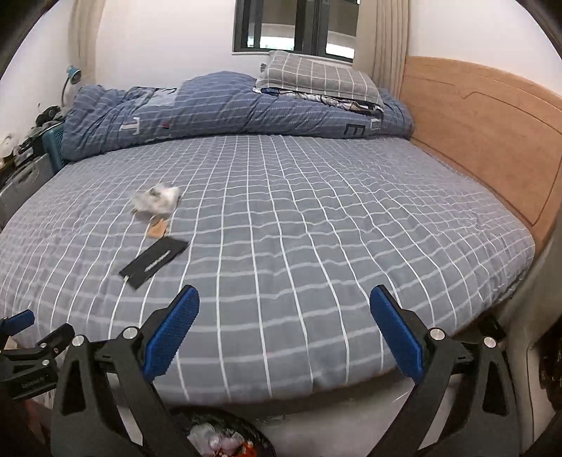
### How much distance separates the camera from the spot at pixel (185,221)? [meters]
0.368 meters

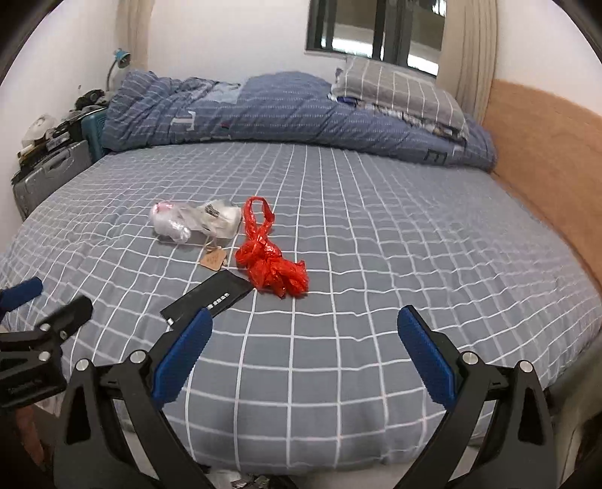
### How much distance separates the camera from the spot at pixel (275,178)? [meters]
0.586 meters

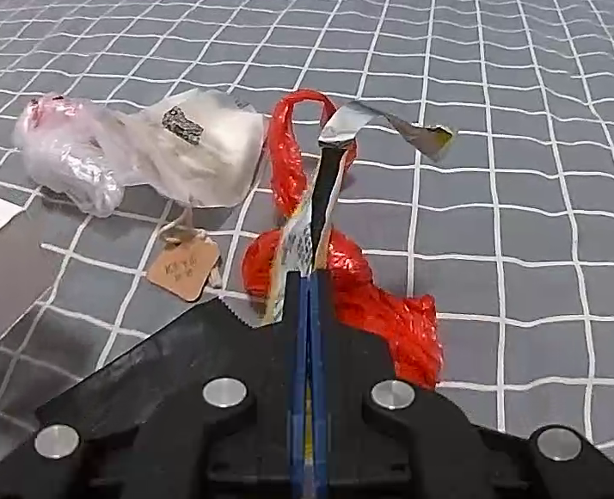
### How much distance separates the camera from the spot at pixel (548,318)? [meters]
0.256 meters

